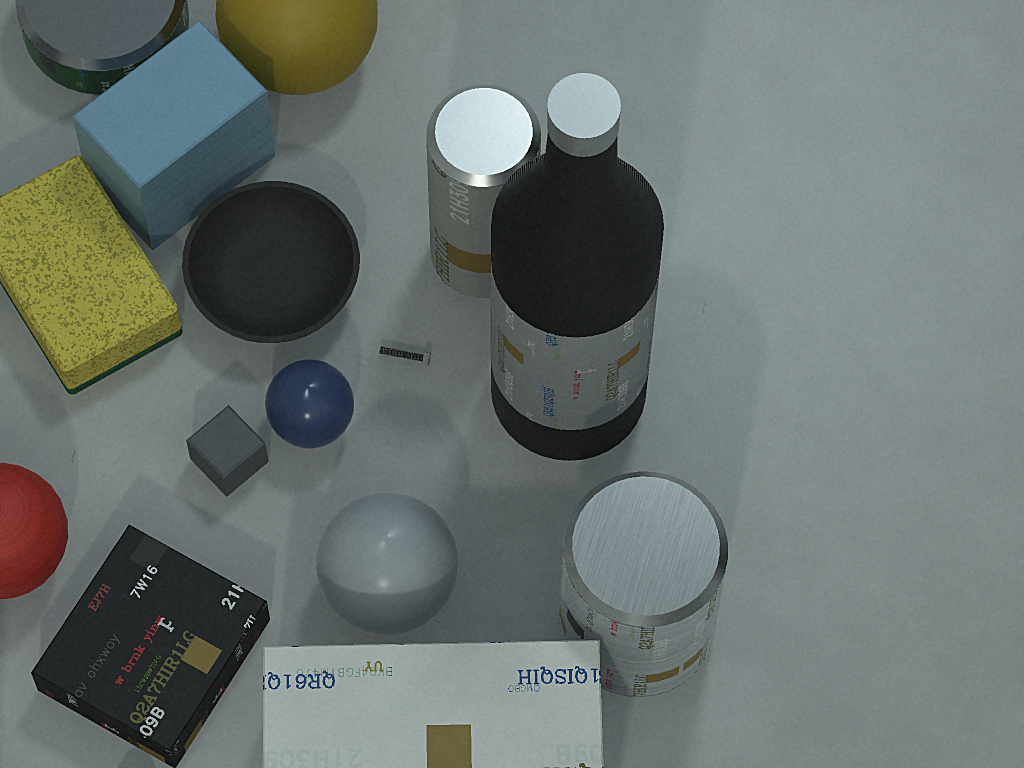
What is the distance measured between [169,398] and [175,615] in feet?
0.410

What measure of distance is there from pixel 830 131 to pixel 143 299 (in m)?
0.357

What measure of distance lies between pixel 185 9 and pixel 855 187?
348 mm

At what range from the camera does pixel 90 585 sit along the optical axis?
5.383 feet

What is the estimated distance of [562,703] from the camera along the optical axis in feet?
5.131

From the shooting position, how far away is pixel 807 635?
166.4 cm

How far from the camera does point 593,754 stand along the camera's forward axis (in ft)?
5.101

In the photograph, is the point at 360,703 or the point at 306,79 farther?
the point at 306,79

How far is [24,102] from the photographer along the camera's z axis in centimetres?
177.0

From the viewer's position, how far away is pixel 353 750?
1.555 metres

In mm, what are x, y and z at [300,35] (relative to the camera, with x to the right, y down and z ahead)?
(-103, -170, 1712)

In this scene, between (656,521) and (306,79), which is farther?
(306,79)

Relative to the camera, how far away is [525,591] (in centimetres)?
167.1

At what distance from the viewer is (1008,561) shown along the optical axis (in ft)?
5.507

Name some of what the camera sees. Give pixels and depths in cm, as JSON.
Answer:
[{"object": "bolt", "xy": [406, 355], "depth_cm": 171.3}, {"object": "bottle", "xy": [574, 283], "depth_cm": 151.7}]

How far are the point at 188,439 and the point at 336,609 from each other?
11.5 centimetres

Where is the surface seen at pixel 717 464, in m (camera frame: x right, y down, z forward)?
(0.099, 0.039, 1.697)

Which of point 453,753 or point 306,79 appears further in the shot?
point 306,79
